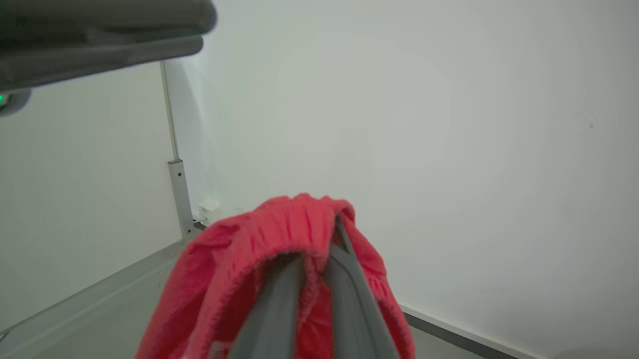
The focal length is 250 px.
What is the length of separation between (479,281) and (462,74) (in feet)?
1.262

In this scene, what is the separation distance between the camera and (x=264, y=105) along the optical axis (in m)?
0.588

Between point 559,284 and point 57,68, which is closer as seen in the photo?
point 57,68

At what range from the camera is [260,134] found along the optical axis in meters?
0.620

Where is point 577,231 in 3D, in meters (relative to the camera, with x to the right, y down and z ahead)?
(0.414, 0.053, 0.361)

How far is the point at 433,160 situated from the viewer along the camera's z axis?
43.6 cm

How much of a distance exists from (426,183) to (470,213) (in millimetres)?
94

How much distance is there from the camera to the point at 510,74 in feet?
1.131

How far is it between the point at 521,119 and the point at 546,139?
4.6 cm

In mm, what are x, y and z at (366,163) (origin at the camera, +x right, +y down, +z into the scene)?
(102, -74, 502)

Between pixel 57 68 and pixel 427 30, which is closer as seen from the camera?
pixel 57 68

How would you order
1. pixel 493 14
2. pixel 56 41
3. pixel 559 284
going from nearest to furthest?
pixel 56 41 → pixel 493 14 → pixel 559 284

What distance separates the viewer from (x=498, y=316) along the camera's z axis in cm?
47.1

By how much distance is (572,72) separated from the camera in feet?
1.011

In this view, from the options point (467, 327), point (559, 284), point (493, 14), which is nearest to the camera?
point (493, 14)

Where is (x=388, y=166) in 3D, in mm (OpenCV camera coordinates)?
(140, -64, 482)

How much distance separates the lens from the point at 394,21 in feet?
1.309

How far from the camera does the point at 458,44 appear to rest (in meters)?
0.365

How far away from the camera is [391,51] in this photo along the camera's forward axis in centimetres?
41.6

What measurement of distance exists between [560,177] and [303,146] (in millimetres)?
467

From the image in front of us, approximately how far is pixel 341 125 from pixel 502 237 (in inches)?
14.46

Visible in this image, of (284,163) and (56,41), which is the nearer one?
(56,41)

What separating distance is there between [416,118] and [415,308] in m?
0.422
